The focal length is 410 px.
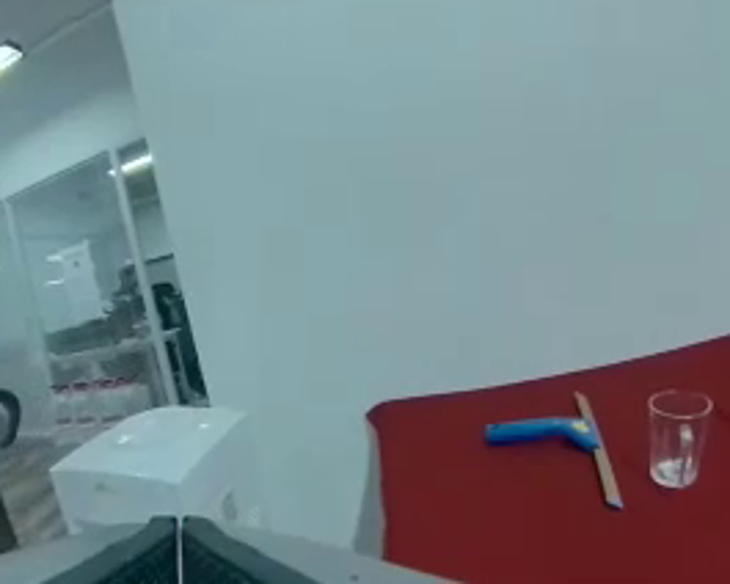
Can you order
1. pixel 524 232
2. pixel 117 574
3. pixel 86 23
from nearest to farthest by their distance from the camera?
pixel 117 574, pixel 524 232, pixel 86 23

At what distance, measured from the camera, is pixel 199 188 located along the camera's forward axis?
90.2cm

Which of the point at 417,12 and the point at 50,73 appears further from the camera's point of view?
the point at 50,73

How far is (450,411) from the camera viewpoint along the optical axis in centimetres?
85.7

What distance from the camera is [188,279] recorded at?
3.031 ft

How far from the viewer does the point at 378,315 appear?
0.935m

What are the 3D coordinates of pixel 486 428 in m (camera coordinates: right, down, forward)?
(0.220, 0.230, 0.755)

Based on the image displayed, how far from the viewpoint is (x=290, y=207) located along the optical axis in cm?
91.1

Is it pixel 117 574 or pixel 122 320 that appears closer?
pixel 117 574

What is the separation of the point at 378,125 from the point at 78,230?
3.019 m

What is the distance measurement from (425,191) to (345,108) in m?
0.241

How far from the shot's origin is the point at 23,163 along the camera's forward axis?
103.31 inches

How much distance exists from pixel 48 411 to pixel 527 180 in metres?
3.857

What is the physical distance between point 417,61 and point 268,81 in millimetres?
322

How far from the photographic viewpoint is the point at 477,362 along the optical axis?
94.7 cm

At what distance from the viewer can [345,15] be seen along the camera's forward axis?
2.874 feet

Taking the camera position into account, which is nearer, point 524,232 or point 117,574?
point 117,574

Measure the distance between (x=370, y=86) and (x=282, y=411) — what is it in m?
0.752

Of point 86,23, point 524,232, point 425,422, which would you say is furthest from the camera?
point 86,23

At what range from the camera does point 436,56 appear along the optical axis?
889mm

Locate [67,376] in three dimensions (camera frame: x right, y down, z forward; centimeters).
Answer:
(-248.5, 73.3, 287.9)

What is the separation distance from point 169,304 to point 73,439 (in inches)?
60.09

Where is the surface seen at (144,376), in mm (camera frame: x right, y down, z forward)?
(-1713, 684, 2956)
